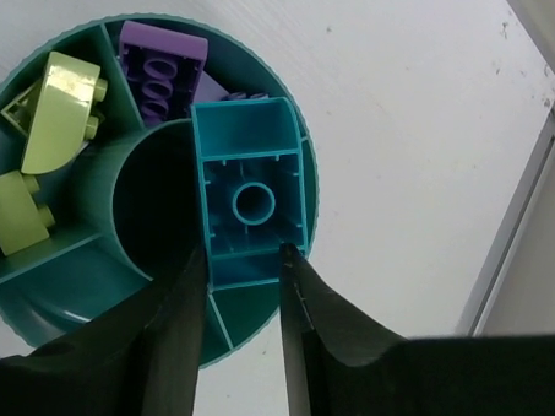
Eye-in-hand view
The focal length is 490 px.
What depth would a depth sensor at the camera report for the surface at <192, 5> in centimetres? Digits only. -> 29.3
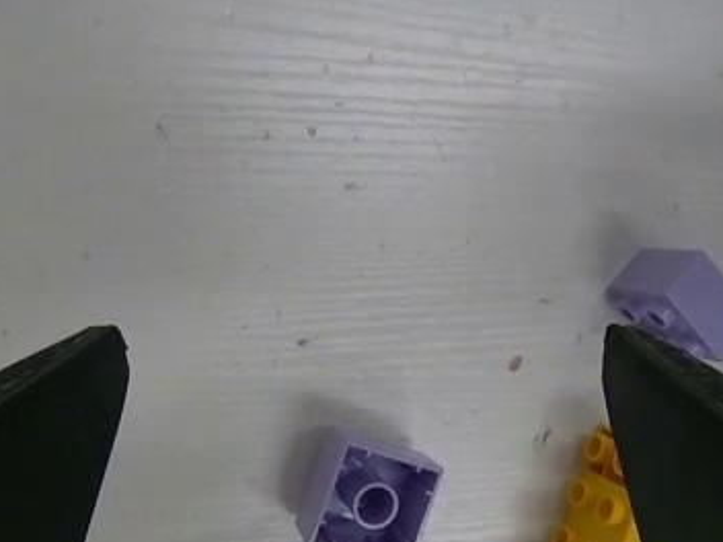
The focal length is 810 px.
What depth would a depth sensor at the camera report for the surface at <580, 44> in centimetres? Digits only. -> 26.3
